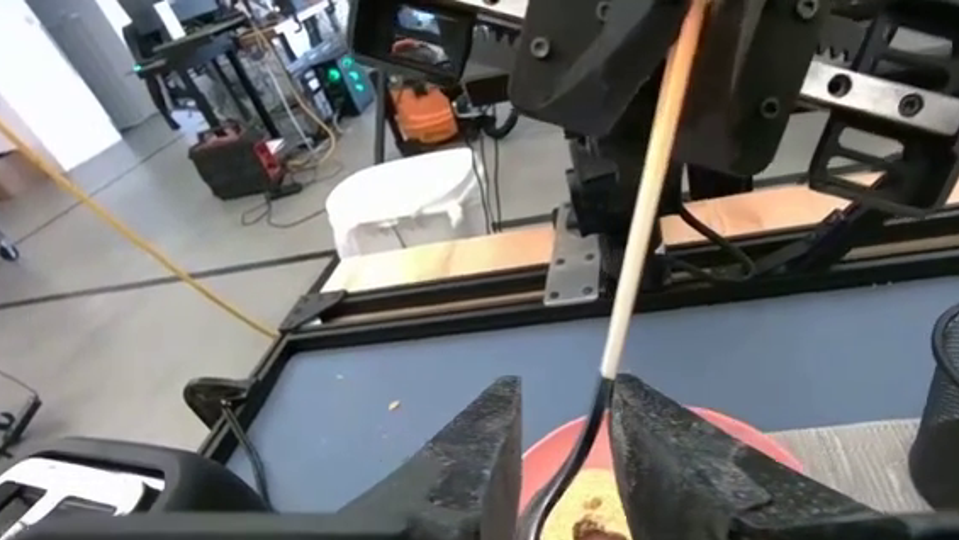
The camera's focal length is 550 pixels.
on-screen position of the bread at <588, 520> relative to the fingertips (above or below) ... below
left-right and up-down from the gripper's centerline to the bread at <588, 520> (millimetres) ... right: 28 / down: 172
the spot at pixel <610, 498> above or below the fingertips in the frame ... below
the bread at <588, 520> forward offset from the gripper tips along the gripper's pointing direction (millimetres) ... 166
